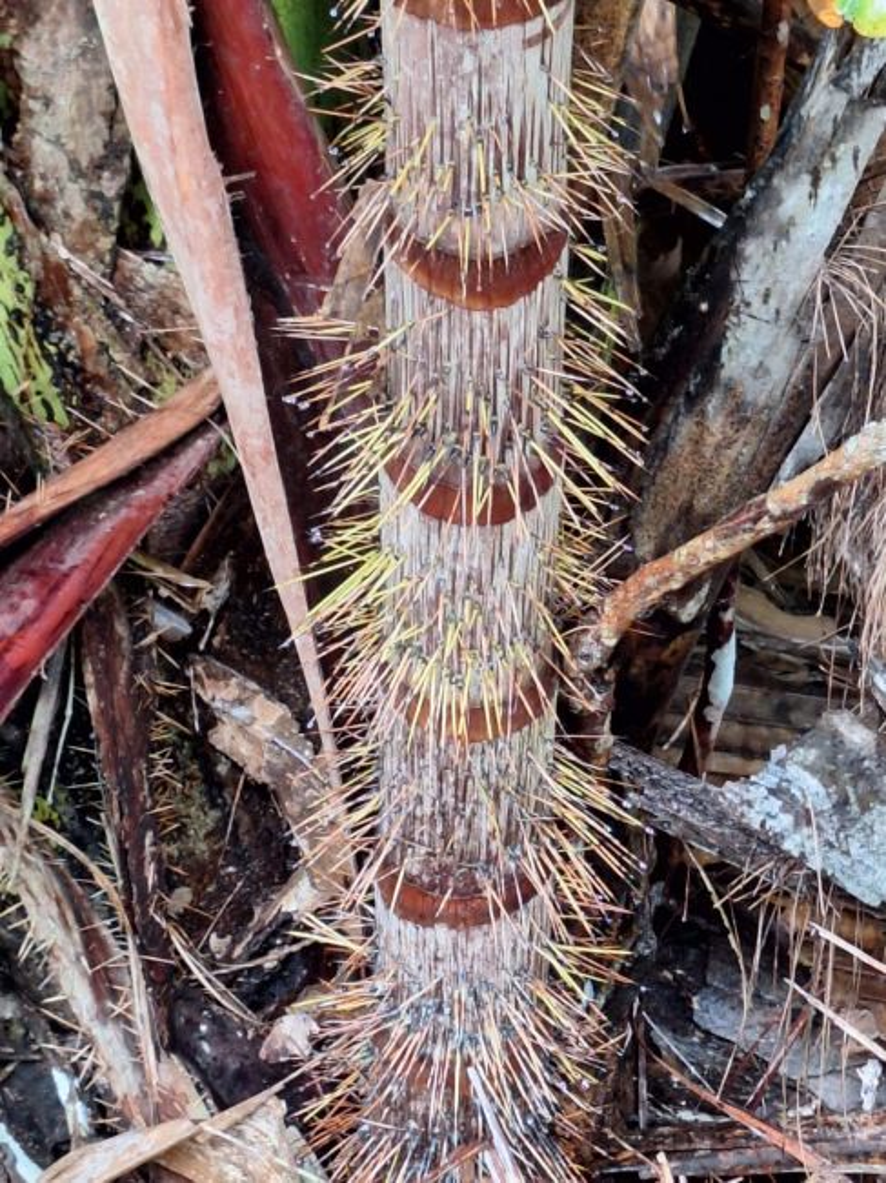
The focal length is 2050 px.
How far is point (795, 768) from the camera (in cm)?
124.7
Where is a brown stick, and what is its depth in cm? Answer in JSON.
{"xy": [130, 781], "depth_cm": 130.9}
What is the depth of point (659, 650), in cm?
129.3
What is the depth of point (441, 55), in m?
0.933
